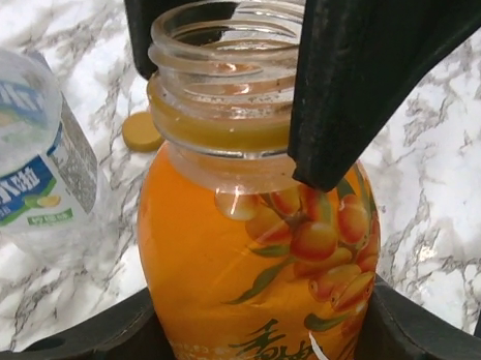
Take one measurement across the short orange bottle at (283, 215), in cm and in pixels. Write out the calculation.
Physical size ≈ 5.3 cm
Edge pixels: (139, 215), (377, 215)
Size in the image = 377 - 139 = 238 px
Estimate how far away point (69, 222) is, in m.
0.250
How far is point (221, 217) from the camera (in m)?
0.076
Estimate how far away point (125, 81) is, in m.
0.402
